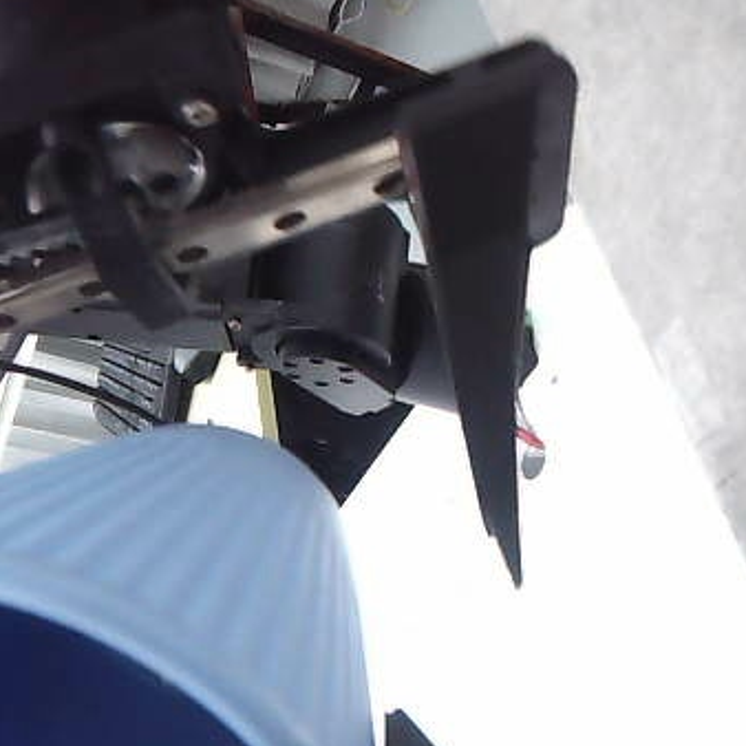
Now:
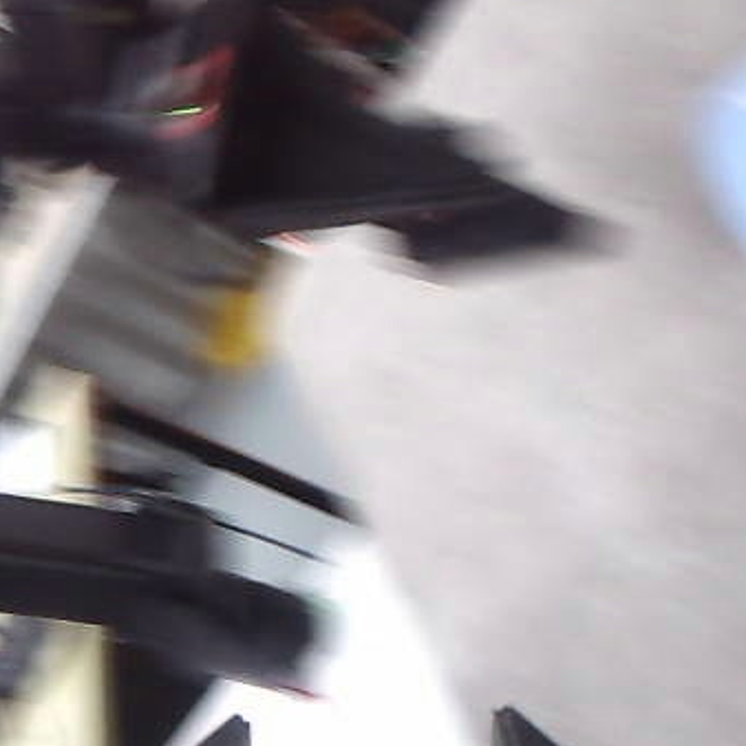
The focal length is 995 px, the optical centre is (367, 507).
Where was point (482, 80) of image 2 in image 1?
out of view
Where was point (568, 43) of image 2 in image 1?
out of view
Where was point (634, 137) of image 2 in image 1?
out of view
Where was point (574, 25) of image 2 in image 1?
out of view
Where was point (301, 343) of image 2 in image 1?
out of view
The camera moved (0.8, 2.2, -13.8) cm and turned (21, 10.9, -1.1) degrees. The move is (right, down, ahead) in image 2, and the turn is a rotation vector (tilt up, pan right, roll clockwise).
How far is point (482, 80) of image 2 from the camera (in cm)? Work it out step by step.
In image 1: out of view, so can't triangulate
Estimated depth ~ 70.7 cm
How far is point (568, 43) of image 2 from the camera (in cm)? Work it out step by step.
In image 1: out of view, so can't triangulate
Estimated depth ~ 63.0 cm
